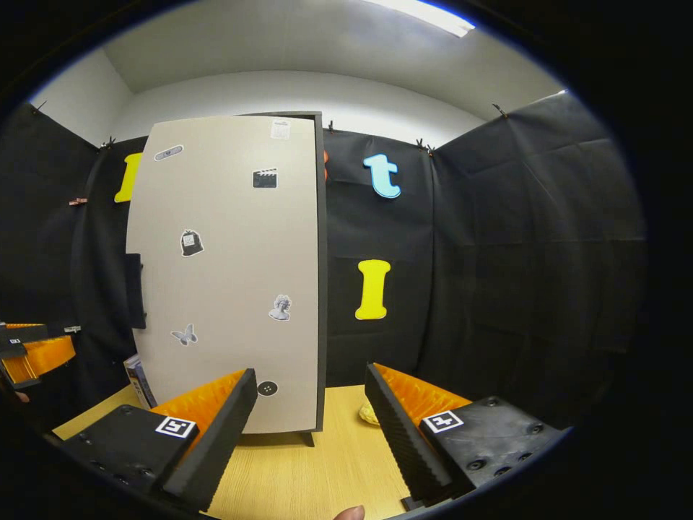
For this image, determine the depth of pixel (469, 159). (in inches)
about 31.3 in
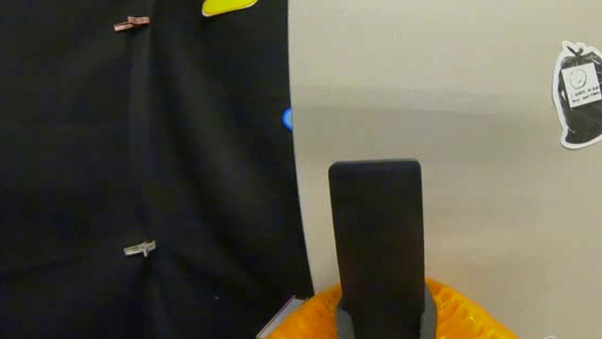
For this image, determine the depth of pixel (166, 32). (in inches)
about 31.1 in
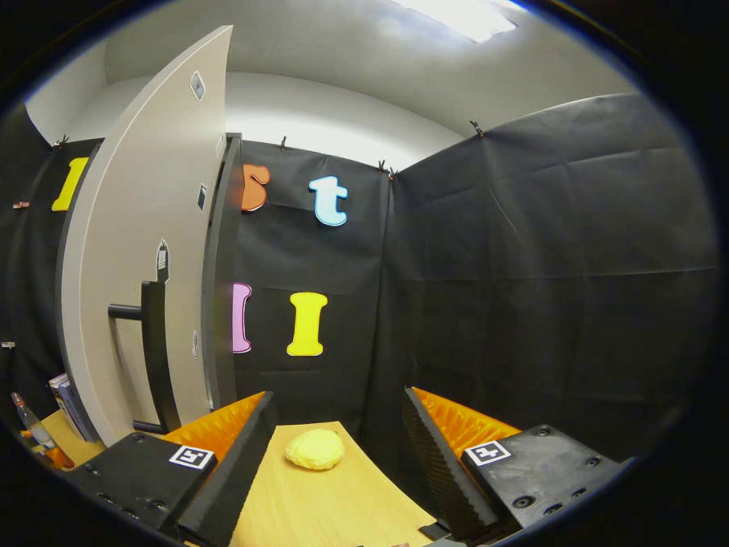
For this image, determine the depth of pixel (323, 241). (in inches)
about 38.5 in
